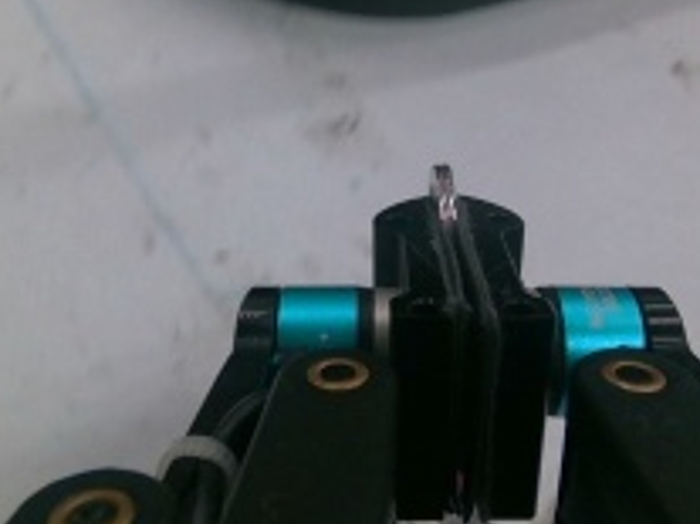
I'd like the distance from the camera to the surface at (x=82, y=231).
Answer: Approx. 15.8cm
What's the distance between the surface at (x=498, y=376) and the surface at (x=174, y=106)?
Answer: Approx. 12.8cm
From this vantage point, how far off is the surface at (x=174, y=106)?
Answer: Approx. 18.4cm
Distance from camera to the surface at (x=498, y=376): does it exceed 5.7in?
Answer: No
